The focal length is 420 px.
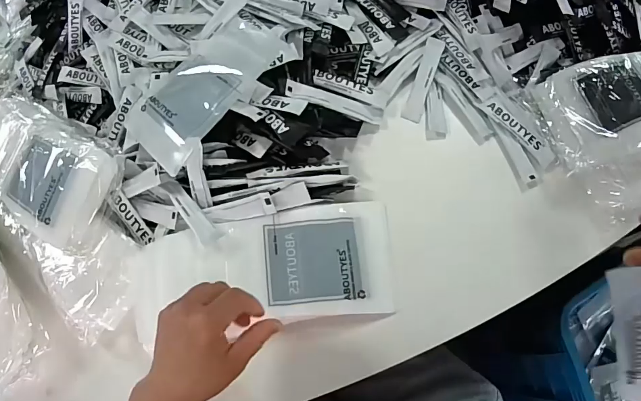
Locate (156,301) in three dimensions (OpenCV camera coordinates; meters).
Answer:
(-0.173, 0.107, 0.407)

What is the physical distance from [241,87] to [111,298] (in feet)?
0.905

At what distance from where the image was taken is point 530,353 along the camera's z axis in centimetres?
62.8

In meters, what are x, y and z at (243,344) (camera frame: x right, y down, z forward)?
(-0.060, 0.114, 0.311)

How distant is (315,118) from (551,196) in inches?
11.71

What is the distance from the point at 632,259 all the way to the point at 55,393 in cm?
70.6

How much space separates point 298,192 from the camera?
1.433 ft

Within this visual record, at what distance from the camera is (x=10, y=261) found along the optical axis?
445 mm

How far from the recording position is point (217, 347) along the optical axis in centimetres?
29.5

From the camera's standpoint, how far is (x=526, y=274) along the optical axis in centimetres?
42.2

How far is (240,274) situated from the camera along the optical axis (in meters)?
0.415

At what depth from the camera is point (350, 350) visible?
0.406m

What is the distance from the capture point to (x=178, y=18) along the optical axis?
510 millimetres

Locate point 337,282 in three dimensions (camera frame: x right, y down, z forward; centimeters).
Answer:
(1.7, 8.3, 41.5)

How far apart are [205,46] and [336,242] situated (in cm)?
29.0

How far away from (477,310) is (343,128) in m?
0.261

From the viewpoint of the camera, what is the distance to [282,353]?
1.324 ft

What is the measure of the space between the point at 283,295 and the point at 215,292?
0.332ft
